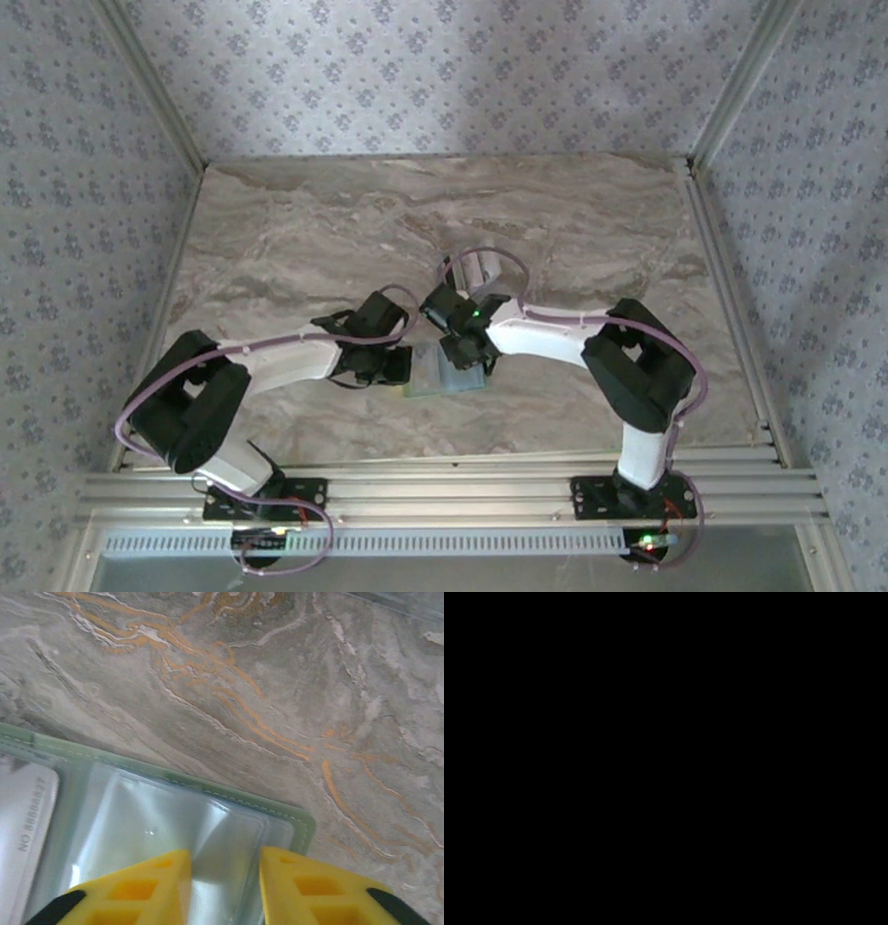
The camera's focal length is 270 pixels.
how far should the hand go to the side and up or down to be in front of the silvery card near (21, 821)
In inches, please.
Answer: 2.7 inches to the left; 0.6 inches up
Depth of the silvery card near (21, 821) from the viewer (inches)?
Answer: 3.5 inches
